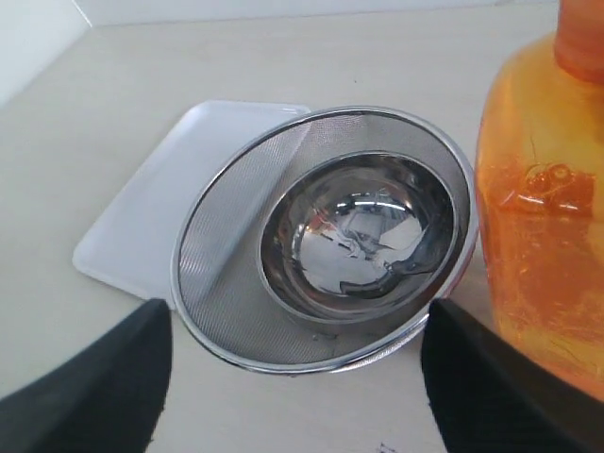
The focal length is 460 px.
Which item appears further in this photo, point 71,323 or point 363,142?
point 71,323

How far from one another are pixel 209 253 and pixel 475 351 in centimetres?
31.6

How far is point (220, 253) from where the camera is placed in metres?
0.400

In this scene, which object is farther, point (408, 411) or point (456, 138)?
point (456, 138)

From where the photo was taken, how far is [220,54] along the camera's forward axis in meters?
0.711

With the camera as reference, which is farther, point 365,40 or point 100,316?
point 365,40

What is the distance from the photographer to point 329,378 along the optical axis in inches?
12.81

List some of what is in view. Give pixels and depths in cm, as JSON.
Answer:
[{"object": "orange soap bottle", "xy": [538, 217], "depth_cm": 14.6}]

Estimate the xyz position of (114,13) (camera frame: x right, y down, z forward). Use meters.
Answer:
(-0.366, -0.379, 0.922)

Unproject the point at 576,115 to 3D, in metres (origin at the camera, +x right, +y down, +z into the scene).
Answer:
(0.079, -0.026, 0.136)

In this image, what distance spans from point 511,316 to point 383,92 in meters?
0.354

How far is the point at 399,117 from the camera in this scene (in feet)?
1.179

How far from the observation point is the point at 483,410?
8.6 cm

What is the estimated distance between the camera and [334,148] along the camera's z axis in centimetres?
39.3

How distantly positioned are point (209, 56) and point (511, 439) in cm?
71.9

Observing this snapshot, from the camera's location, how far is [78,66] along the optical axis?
2.888ft

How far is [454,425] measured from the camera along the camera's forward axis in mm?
97

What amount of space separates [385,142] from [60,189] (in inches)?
18.02
